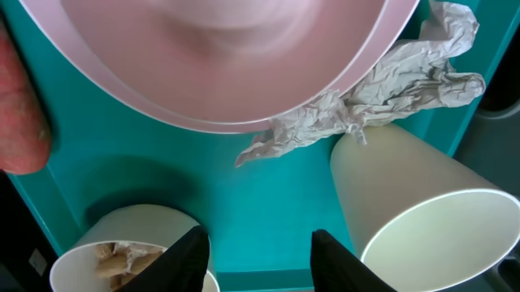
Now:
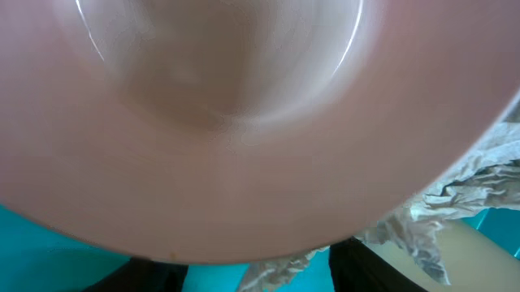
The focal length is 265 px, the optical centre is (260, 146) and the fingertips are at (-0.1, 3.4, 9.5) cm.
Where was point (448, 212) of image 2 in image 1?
[386, 116]
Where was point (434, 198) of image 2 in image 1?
[377, 107]
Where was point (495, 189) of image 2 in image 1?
[415, 96]
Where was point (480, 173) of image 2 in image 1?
[409, 87]
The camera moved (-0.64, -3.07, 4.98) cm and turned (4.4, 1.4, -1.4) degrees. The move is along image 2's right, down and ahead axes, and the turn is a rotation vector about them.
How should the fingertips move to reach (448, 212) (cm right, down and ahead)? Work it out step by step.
Same point in image 1: (386, 116)
Lens distortion: small
Corrected for the turn = (386, 116) rotated by (-4.4, -1.4, 1.4) degrees = (378, 140)
Parallax in y = 140 − 212 = -72 px
Pixels from centre = 140 − 146 = -6 px
Depth = (focal length × move down − pixels from centre × move ahead) / parallax = (265 × (-3.07) − (-6) × 4.98) / (-72) = (-813.55 − (-29.88)) / (-72) = -783.67 / (-72) = 10.9 cm
Right of the camera = (x − centre x) × depth / focal length = (448 − 260) × 10.9 / 265 = 7.7 cm
Down from the camera = (y − centre y) × depth / focal length = (212 − 146) × 10.9 / 265 = 2.7 cm
From the fingertips = (right, down, depth) − fingertips = (7.7, 2.7, 10.9) − (-0.1, 3.4, 9.5) = (7.8, -0.7, 1.4) cm
Between the fingers? no
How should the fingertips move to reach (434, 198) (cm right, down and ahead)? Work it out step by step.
Same point in image 1: (377, 107)
Lens distortion: small
Corrected for the turn = (377, 107) rotated by (-4.4, -1.4, 1.4) degrees = (369, 131)
Parallax in y = 131 − 198 = -67 px
Pixels from centre = 131 − 146 = -15 px
Depth = (focal length × move down − pixels from centre × move ahead) / parallax = (265 × (-3.07) − (-15) × 4.98) / (-67) = (-813.55 − (-74.7)) / (-67) = -738.85 / (-67) = 11.0 cm
Right of the camera = (x − centre x) × depth / focal length = (434 − 260) × 11.0 / 265 = 7.2 cm
Down from the camera = (y − centre y) × depth / focal length = (198 − 146) × 11.0 / 265 = 2.2 cm
From the fingertips = (right, down, depth) − fingertips = (7.2, 2.2, 11.0) − (-0.1, 3.4, 9.5) = (7.3, -1.2, 1.5) cm
Between the fingers? no
